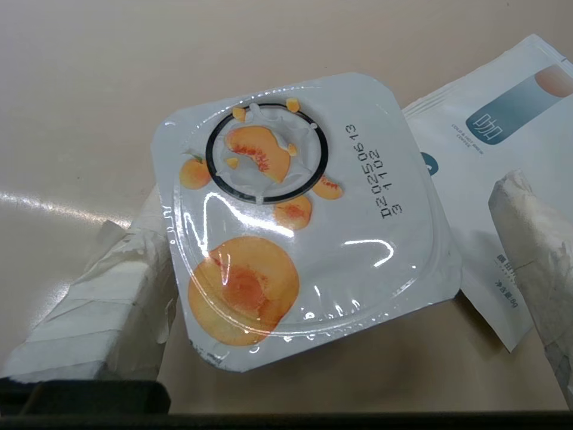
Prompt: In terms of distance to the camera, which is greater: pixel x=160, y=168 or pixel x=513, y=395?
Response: pixel x=513, y=395

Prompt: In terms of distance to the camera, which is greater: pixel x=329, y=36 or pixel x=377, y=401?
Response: pixel x=329, y=36

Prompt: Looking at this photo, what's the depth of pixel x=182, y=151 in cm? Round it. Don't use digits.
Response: nine centimetres

